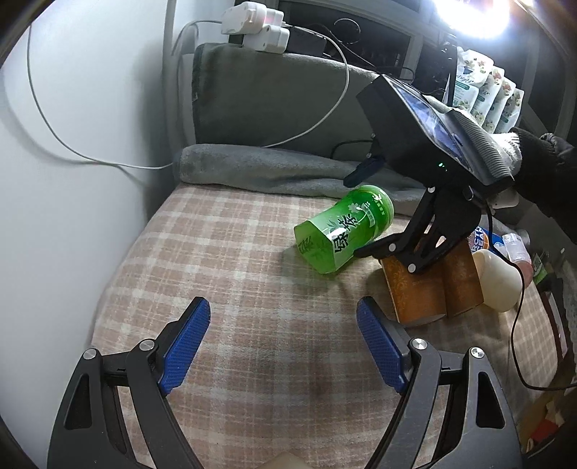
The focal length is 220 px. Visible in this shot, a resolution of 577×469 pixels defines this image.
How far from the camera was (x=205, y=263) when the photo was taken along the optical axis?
215 millimetres

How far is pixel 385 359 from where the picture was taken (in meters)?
0.073

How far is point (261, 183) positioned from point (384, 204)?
164 mm

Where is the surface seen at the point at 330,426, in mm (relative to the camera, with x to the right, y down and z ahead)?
(36, 146, 125)

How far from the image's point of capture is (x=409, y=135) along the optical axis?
8.6 centimetres

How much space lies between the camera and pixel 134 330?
152mm

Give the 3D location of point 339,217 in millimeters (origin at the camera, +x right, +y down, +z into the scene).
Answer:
(54, -22, 210)

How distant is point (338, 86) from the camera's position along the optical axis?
0.788 feet

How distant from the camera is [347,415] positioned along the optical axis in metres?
0.133

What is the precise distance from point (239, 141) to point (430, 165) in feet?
0.941

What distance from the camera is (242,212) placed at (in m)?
0.273

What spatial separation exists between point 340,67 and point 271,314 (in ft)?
1.009

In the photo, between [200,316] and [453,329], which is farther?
[453,329]

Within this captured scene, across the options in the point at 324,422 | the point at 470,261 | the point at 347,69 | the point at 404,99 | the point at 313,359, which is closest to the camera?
the point at 404,99

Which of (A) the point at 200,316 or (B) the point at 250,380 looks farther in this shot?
(B) the point at 250,380

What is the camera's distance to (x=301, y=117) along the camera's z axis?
28.0 centimetres

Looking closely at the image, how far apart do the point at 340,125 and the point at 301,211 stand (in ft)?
0.464
